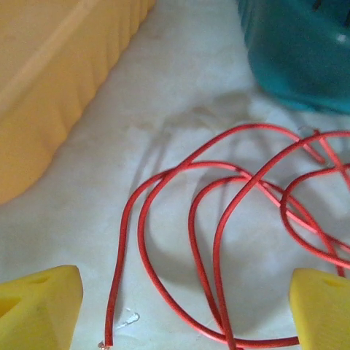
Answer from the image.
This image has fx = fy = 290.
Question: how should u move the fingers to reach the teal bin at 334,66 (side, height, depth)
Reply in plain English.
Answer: Getting the fingertips onto the teal bin at 334,66 requires moving 7.1 cm to the right, 6.0 cm up and 7.7 cm forward.

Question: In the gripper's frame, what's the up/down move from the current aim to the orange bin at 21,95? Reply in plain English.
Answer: The gripper-frame vertical offset from the gripper line to the orange bin at 21,95 comes out to 5.6 cm up.

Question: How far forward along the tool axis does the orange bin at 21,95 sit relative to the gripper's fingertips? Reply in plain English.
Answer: In the pointing direction, the distance still to close between the jaws and the orange bin at 21,95 is 2.4 cm.

